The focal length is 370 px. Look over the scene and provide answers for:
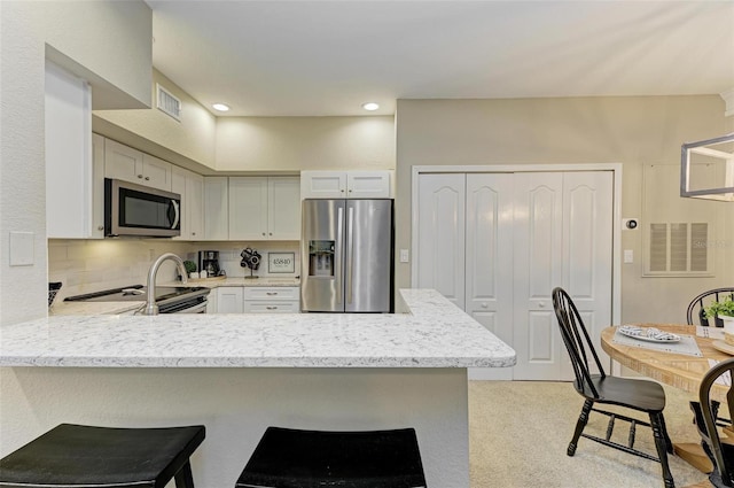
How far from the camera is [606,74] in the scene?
2.83 metres

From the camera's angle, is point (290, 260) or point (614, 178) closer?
point (614, 178)

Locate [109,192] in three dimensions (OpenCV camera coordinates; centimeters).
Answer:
(-175, -35, 251)

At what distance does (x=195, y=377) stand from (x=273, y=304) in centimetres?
255

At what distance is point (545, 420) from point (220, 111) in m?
3.87

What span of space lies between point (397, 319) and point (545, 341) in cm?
258

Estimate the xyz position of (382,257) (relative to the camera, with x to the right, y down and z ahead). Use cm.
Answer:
(15, 13, 351)

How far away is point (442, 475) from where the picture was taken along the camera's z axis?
1.22 m

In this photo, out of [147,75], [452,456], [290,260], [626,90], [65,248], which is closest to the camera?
[452,456]

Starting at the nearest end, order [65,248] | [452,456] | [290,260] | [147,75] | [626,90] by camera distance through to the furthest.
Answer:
[452,456], [147,75], [65,248], [626,90], [290,260]

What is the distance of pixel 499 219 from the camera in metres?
3.38

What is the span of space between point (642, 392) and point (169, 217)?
3.56m

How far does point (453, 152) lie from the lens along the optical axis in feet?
11.1

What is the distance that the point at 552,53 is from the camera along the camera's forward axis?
8.27ft

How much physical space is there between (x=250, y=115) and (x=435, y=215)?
2.13 m

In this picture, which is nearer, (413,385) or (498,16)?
(413,385)

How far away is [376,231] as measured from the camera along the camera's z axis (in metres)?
3.52

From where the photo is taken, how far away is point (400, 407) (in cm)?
121

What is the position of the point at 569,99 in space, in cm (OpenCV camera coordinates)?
(181, -129, 330)

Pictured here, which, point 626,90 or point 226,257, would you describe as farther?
point 226,257

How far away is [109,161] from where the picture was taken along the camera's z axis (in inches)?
102

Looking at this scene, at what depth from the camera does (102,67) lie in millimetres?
1604

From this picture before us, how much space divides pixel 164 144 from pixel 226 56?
2.72ft
